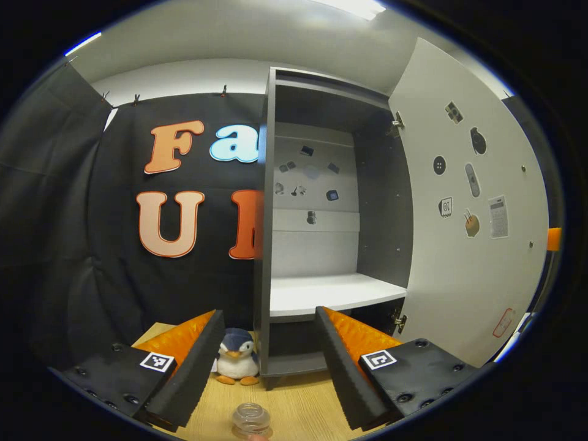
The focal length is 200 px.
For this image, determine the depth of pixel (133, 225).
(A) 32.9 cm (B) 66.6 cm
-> B
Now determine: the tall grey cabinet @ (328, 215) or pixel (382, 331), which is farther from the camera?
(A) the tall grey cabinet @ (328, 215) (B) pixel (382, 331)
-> A
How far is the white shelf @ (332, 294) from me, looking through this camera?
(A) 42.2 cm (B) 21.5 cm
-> A
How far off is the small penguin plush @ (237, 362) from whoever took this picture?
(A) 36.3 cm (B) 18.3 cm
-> A
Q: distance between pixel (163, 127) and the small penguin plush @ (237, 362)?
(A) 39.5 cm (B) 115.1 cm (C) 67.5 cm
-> B
